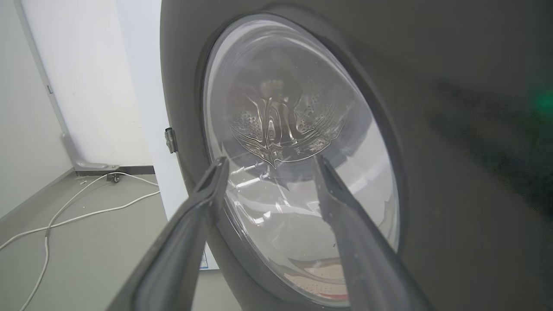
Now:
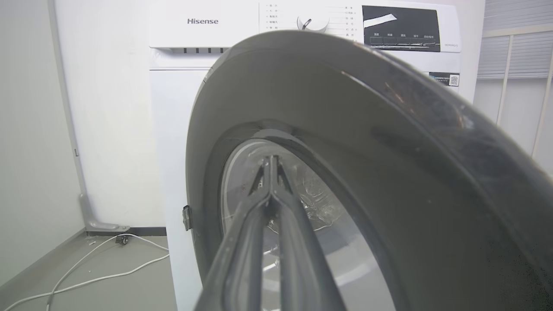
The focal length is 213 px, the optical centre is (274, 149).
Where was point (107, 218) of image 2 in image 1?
[94, 158]
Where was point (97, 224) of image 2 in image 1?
[85, 164]
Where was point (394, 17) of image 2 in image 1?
out of view
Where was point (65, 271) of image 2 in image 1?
[59, 208]
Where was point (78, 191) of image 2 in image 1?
[59, 130]
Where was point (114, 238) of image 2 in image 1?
[104, 177]
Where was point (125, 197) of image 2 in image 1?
[110, 136]
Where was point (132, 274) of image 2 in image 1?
[127, 207]
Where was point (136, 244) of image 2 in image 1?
[128, 182]
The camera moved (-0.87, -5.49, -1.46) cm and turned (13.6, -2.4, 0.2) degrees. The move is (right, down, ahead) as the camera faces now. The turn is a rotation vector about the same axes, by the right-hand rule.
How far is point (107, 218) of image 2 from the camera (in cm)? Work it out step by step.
Same point in image 1: (94, 158)
Lens distortion: small
Without the rotation = (94, 158) rotated by (-13.6, 2.4, -0.2) degrees = (102, 210)
Disparity in y = 210 − 218 = -8 px, too small to triangulate
Depth by eye ≈ 104.8 cm
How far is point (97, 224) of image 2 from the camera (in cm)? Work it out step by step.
Same point in image 1: (85, 164)
Lens distortion: small
Without the rotation = (85, 164) rotated by (-13.6, 2.4, -0.2) degrees = (92, 216)
Disparity in y = 216 − 224 = -8 px, too small to triangulate
Depth by eye ≈ 103.2 cm
